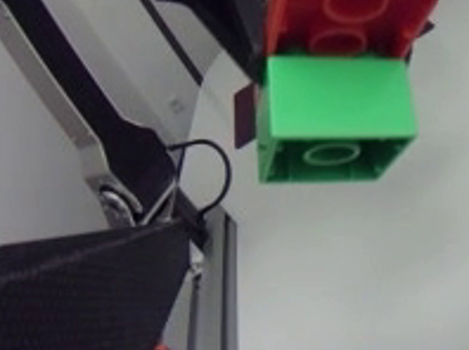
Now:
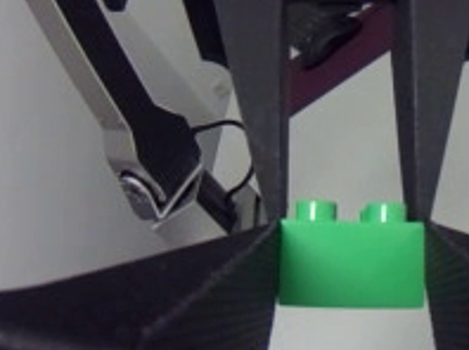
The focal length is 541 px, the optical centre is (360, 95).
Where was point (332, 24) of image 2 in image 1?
hidden
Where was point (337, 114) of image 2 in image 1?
hidden
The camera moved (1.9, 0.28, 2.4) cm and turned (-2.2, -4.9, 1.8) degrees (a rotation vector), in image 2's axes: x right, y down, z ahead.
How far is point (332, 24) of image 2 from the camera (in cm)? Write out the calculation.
Same point in image 1: hidden, so can't triangulate
Estimated depth ≈ 94.7 cm
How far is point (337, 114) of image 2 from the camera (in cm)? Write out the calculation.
Same point in image 1: hidden, so can't triangulate
Estimated depth ≈ 69.9 cm
